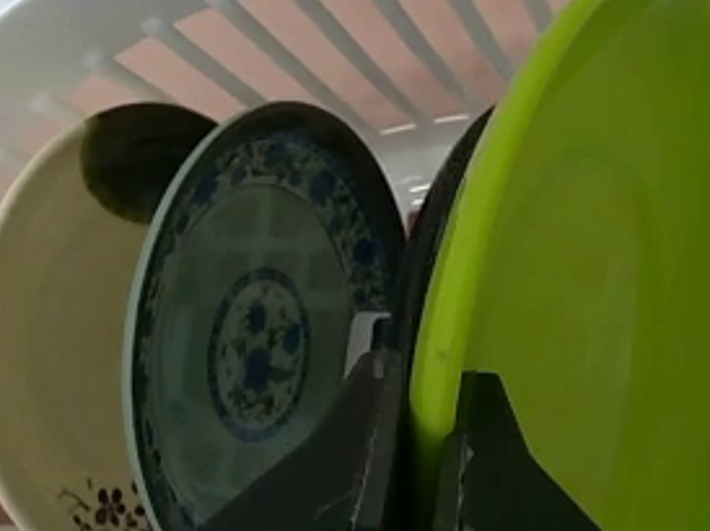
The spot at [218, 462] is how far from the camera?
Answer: ~30.1cm
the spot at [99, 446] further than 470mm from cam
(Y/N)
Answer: N
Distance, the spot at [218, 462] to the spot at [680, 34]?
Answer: ~18.4cm
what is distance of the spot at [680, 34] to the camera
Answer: ~17.9cm
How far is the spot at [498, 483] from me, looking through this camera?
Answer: ~9.6cm
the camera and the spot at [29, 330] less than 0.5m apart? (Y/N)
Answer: Y
